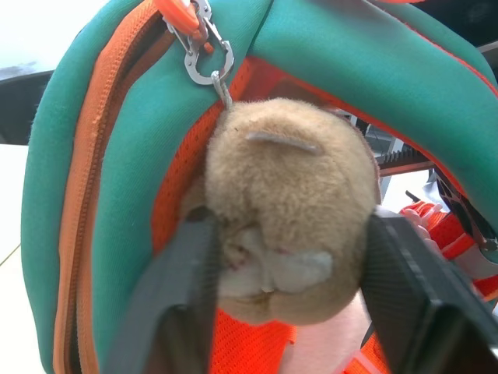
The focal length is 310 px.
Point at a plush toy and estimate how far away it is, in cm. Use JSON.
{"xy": [288, 210], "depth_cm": 7.8}
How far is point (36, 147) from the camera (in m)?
0.097
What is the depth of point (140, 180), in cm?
8.2
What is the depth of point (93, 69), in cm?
9.4
